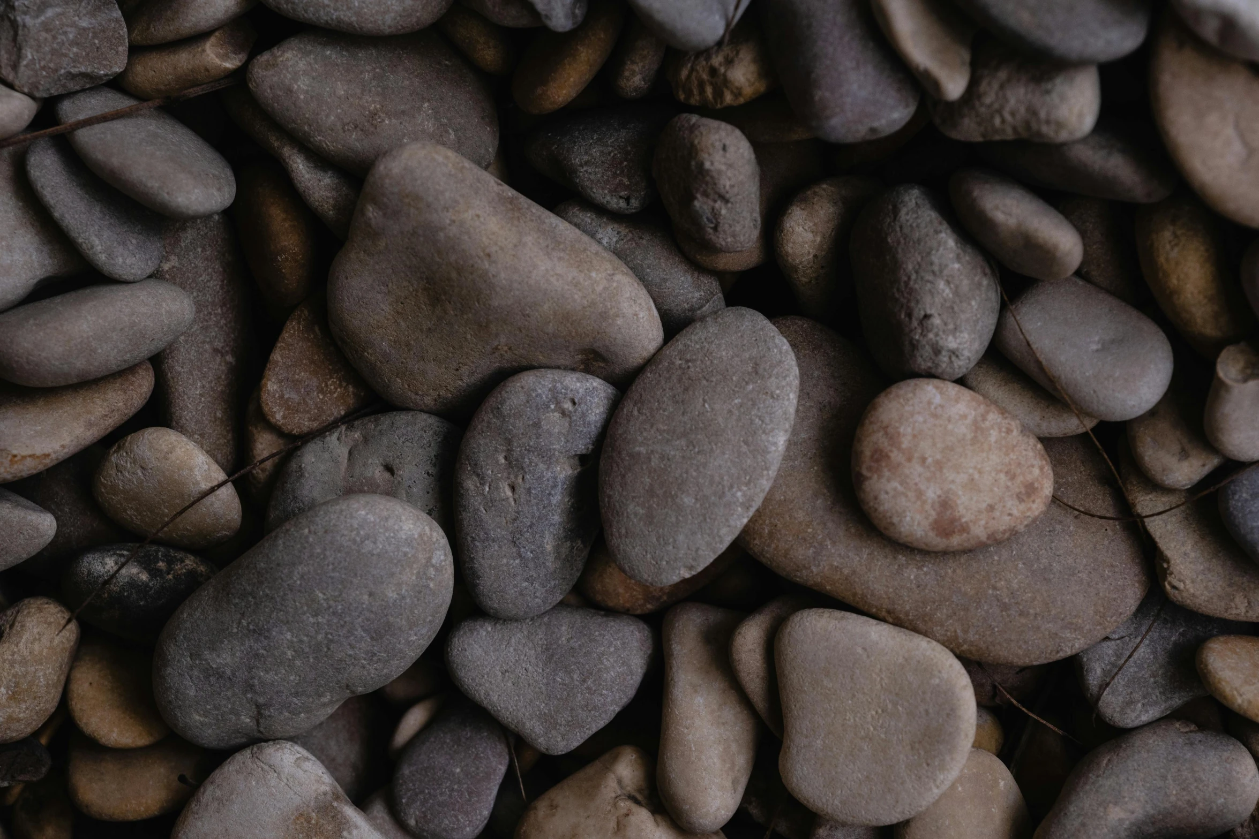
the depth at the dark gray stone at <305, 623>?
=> 20.1 cm.
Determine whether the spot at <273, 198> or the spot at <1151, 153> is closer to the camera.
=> The spot at <1151, 153>.
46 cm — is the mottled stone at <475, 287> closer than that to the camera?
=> Yes.
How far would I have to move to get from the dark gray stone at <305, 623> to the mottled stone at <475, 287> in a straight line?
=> 6.8 cm.
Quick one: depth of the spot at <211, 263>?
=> 22.2 cm.
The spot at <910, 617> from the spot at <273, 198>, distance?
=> 14.7 cm.
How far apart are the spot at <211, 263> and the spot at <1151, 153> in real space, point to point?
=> 17.4 cm.
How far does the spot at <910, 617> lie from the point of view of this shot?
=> 20.9 cm.
